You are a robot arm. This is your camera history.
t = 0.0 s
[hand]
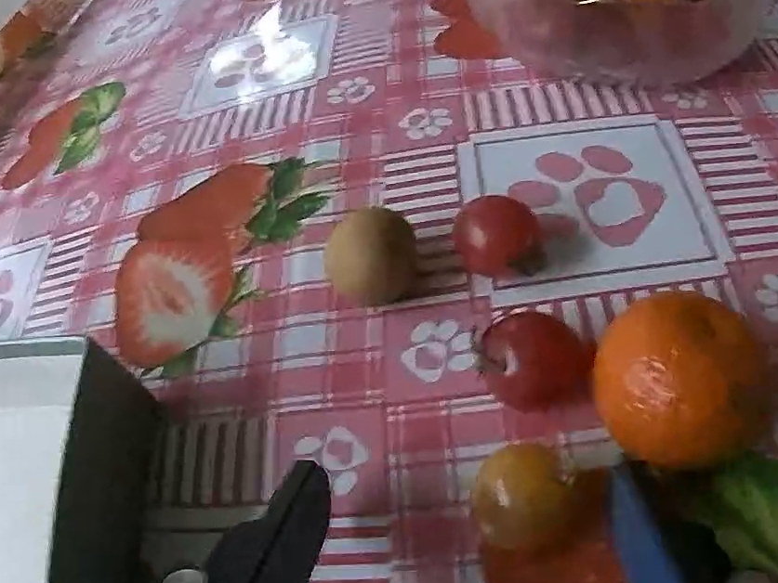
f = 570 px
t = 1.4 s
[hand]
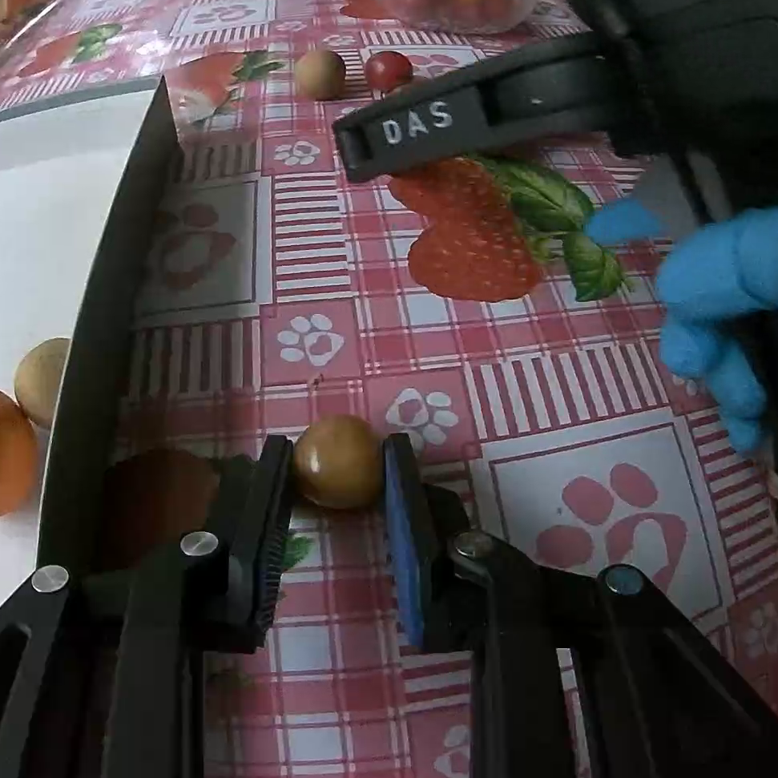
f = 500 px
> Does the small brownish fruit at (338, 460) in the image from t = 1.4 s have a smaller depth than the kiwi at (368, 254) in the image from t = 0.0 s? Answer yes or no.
Yes
